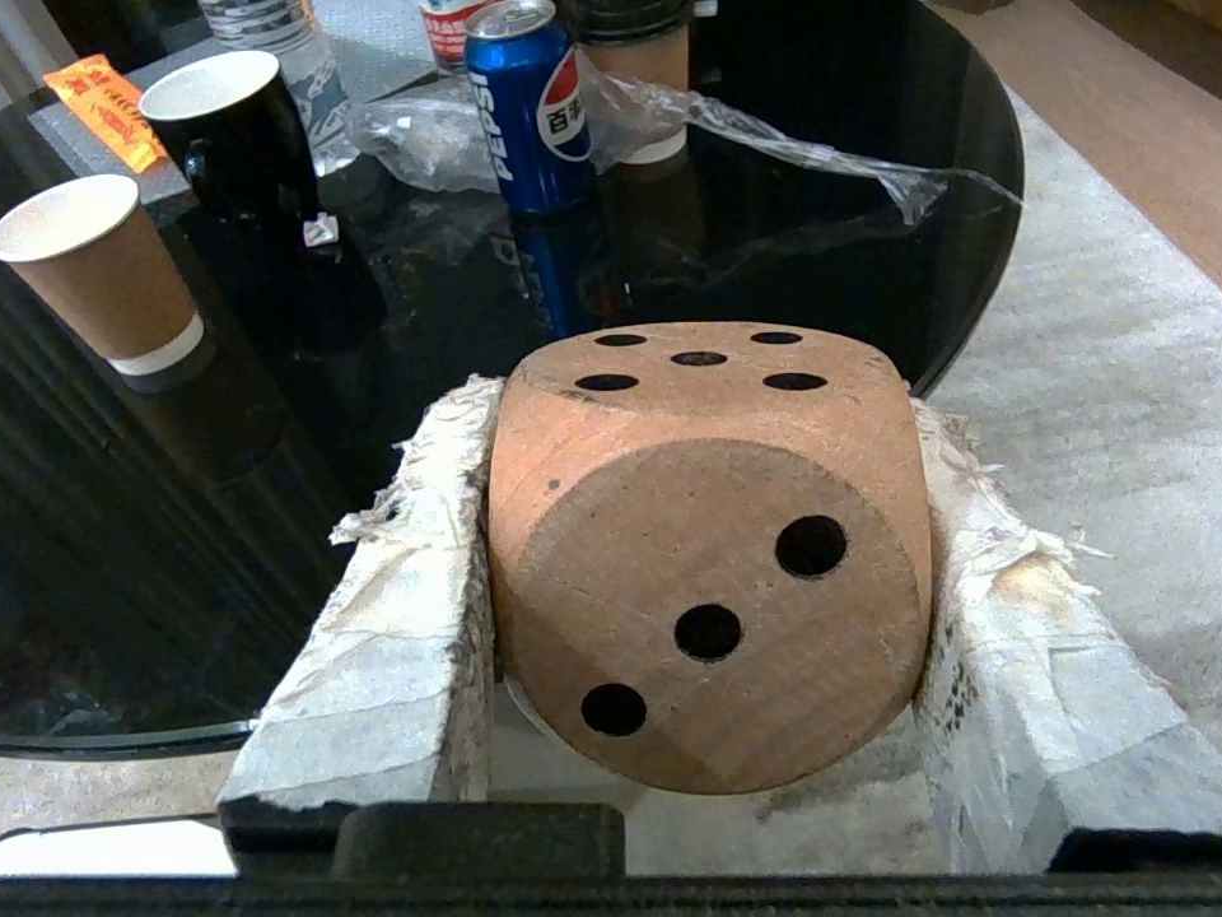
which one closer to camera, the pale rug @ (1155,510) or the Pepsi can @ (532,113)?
the Pepsi can
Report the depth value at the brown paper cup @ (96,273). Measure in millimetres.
about 440mm
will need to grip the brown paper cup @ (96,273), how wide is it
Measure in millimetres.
about 74mm
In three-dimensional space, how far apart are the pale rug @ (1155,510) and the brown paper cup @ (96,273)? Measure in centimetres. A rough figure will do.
about 93cm
